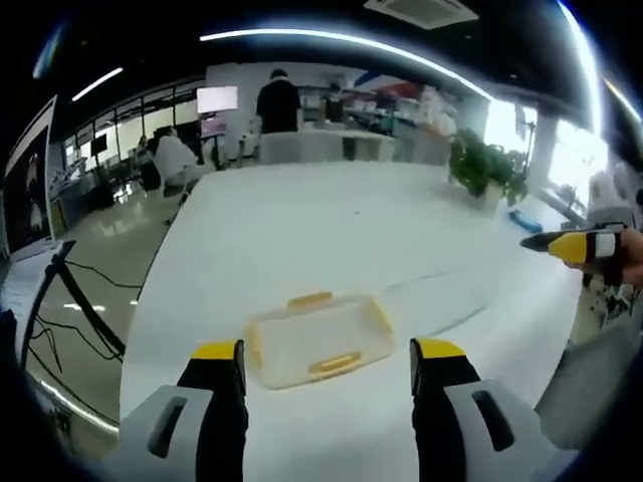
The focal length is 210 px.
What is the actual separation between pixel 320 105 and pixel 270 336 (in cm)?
413.2

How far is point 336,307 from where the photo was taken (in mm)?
296

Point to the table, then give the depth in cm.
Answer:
[301, 241], 43.3 cm

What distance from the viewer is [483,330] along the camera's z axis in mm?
247

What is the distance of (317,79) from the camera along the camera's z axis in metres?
3.561

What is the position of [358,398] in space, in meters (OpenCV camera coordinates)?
(0.033, 0.168, 0.185)

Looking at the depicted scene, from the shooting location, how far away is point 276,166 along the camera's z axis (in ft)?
3.218

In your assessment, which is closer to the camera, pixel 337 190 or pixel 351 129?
pixel 337 190

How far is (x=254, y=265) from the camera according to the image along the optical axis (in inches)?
14.29

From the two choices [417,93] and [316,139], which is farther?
[417,93]

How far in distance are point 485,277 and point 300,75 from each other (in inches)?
186.96

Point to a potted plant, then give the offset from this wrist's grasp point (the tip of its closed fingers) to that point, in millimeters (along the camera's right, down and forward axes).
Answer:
[489,171], offset (593, -312, 457)

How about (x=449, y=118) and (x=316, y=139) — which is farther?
(x=449, y=118)

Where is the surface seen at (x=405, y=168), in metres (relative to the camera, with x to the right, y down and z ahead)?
(0.441, -0.425, 1.108)

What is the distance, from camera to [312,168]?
0.944 meters

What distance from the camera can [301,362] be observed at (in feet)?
0.732

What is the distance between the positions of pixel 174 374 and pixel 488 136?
20.245 ft

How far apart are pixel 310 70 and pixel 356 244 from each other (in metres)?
4.698

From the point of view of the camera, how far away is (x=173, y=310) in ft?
0.852

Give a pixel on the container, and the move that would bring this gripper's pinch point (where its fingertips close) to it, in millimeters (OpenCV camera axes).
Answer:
(319, 339), offset (-7, 72, 126)
